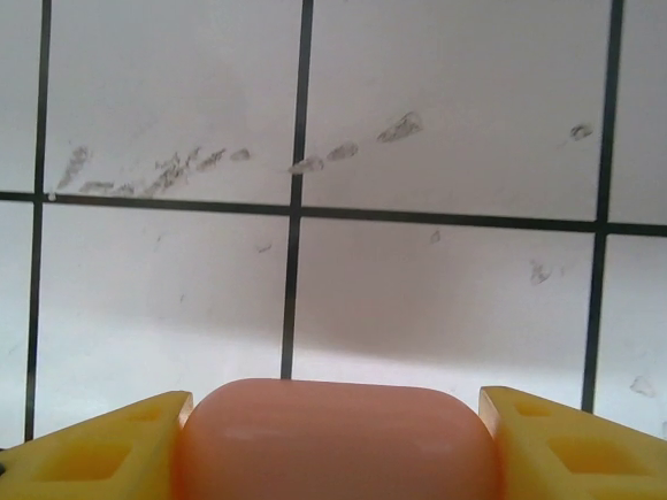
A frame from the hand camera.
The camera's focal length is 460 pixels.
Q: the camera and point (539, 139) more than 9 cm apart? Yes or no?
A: Yes.
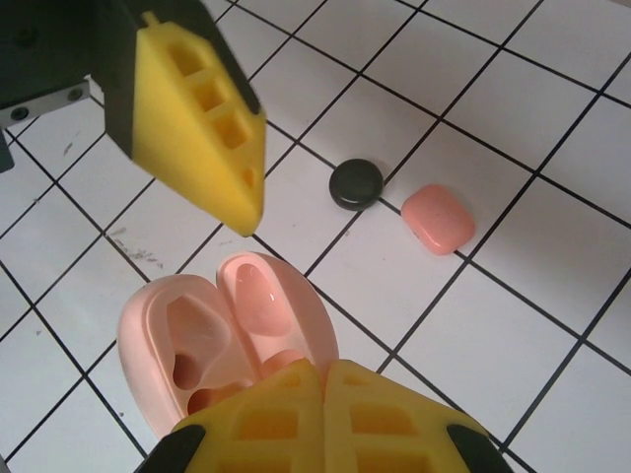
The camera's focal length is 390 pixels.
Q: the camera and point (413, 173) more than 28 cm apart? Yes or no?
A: Yes.
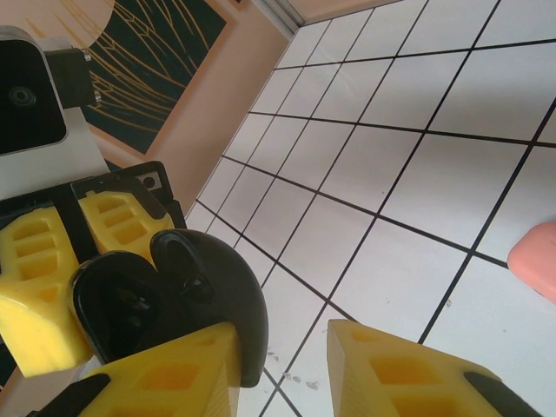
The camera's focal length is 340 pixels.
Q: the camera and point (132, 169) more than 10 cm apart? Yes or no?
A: Yes.
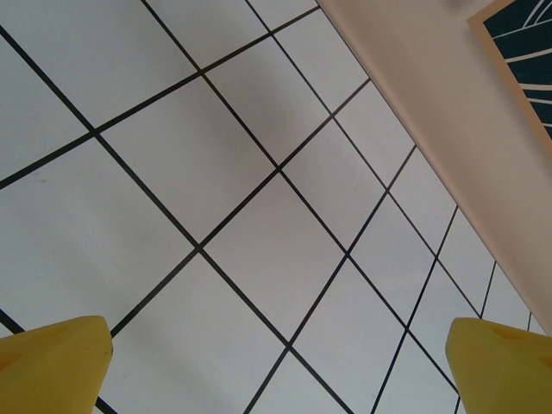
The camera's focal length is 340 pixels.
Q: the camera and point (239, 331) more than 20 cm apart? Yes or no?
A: Yes.
